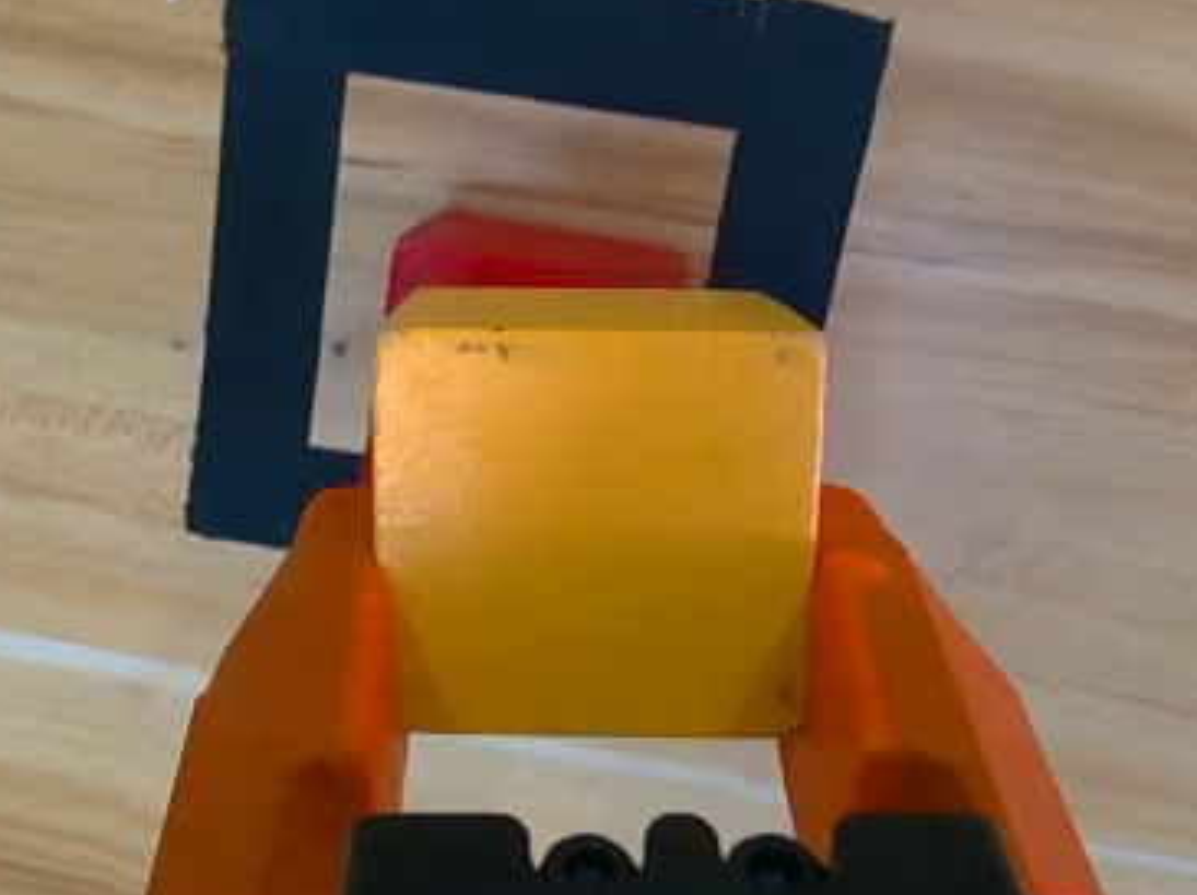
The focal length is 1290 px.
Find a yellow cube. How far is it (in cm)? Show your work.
Pixel: (595, 454)
Endpoints: (375, 513), (814, 513)
Size in pixels = 814 - 375 = 439 px
Actual size ~ 4.0 cm
Distance from the camera = focal length * actual size / size in pixels = 1290 * 4.0 / 439 = 11.8 cm
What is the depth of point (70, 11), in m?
0.21
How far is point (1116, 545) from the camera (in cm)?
21.2
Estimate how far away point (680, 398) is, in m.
0.12
